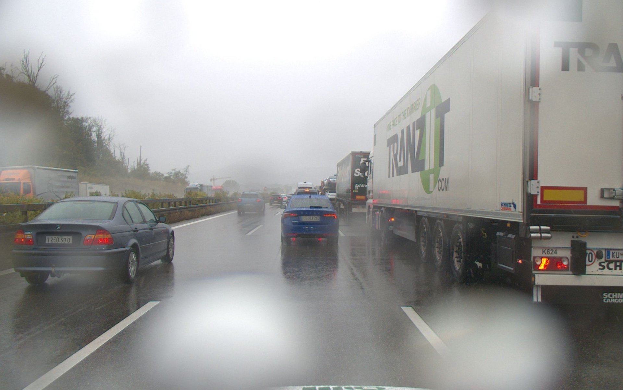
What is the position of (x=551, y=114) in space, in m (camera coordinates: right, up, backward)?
(2.59, 0.81, -5.78)

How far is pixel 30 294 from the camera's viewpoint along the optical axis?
745cm

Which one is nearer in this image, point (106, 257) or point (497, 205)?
point (497, 205)

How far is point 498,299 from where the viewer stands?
619 centimetres

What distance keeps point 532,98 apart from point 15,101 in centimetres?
1006

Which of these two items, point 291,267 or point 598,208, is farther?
point 291,267

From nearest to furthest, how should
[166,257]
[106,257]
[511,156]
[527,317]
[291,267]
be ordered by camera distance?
1. [527,317]
2. [511,156]
3. [106,257]
4. [166,257]
5. [291,267]

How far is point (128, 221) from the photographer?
316 inches

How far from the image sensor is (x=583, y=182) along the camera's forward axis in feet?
20.1

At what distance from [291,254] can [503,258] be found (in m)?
9.31

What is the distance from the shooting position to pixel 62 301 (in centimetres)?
746

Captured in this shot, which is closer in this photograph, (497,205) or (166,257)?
(497,205)

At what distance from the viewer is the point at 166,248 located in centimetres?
1100

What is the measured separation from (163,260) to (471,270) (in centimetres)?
696

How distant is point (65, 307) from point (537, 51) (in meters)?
6.93

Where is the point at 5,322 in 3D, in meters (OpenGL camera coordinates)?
(-4.31, -1.72, -7.26)

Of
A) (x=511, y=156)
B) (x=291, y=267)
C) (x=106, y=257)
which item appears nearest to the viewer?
(x=511, y=156)

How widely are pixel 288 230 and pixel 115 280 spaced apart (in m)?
7.49

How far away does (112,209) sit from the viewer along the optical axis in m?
7.71

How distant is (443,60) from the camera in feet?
33.2

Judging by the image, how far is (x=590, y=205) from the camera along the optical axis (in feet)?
19.7

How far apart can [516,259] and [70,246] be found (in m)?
6.04

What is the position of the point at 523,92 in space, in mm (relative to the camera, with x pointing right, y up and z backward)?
(2454, 1126, -6222)
